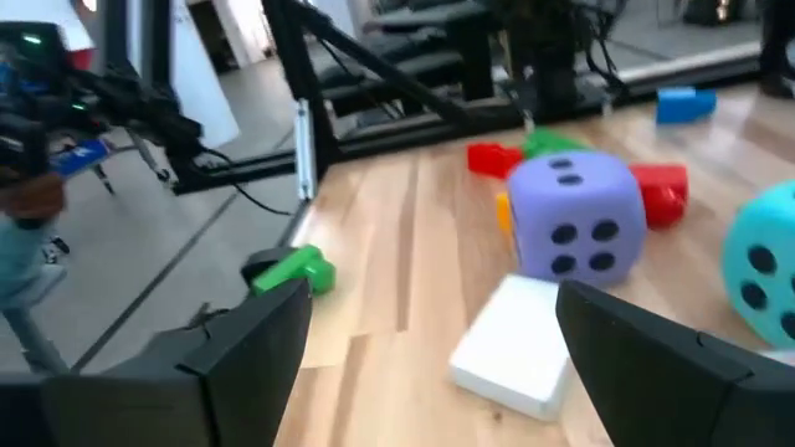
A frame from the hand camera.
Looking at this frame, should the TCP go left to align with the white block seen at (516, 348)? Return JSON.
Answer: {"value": false}
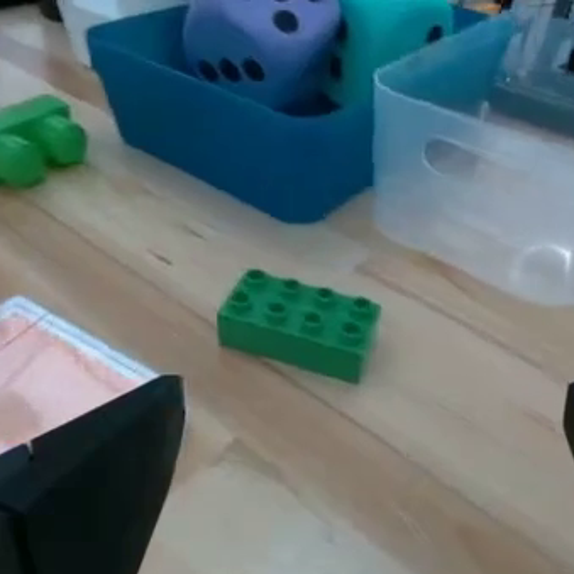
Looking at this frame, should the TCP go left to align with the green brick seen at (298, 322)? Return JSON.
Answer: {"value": true}
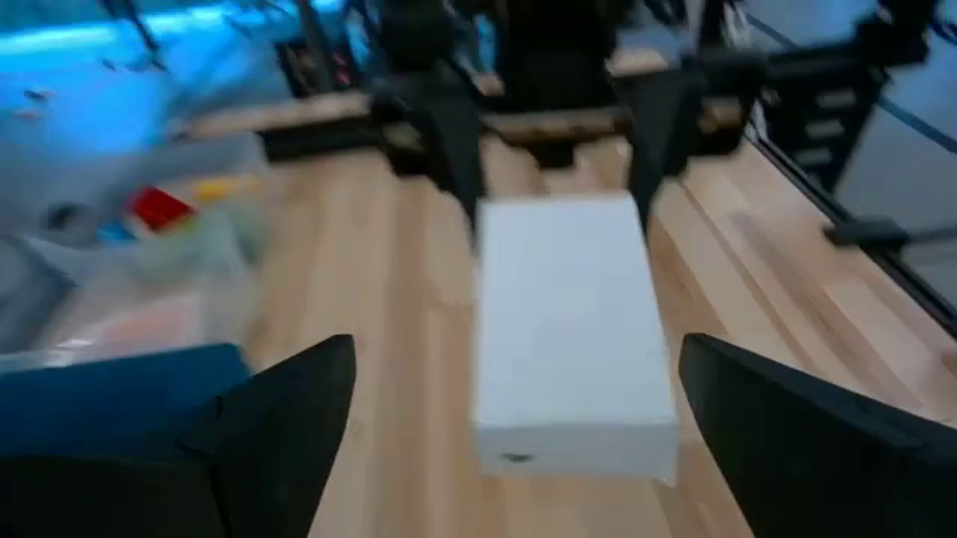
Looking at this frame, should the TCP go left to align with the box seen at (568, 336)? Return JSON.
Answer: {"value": false}
